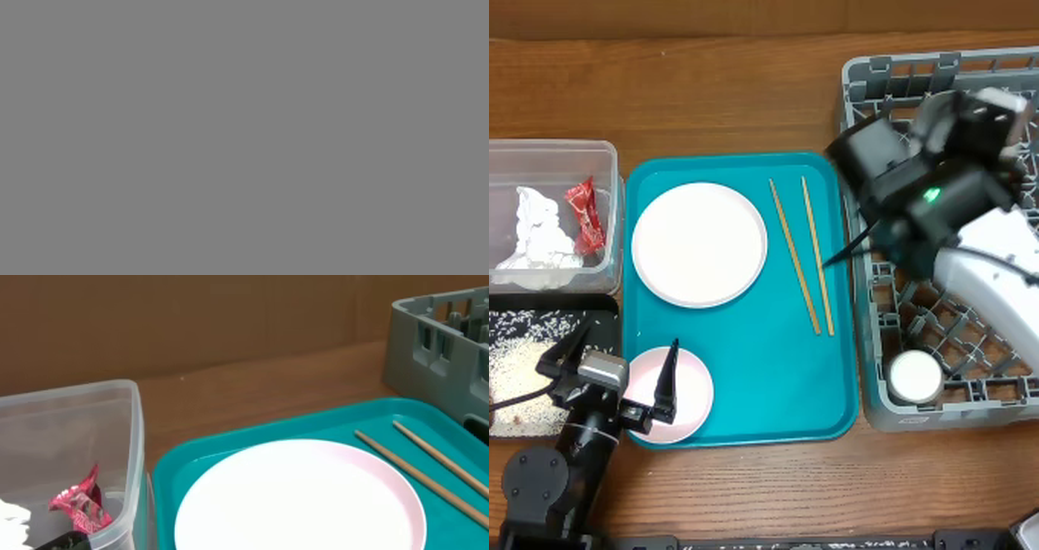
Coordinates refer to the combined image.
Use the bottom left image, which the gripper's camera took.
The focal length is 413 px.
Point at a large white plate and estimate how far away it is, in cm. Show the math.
Pixel: (298, 529)
Opposite edges: (174, 533), (426, 533)
Size in pixels = 426 - 174 = 252 px
Real size ≈ 17.9 cm
Distance = focal length · real size / size in pixels = 413 · 17.9 / 252 = 29.3 cm
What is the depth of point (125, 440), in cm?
35.1
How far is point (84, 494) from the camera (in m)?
0.29
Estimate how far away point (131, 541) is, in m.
0.20
